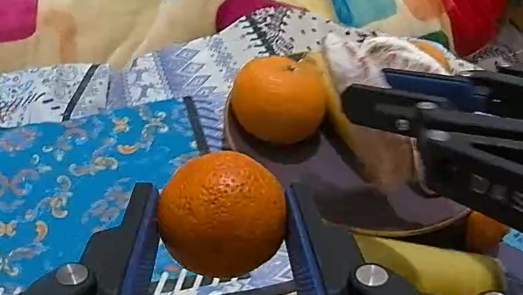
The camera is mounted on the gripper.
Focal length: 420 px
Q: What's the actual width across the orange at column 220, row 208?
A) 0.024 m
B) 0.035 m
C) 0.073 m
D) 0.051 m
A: B)
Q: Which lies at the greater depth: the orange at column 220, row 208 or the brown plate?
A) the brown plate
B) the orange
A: A)
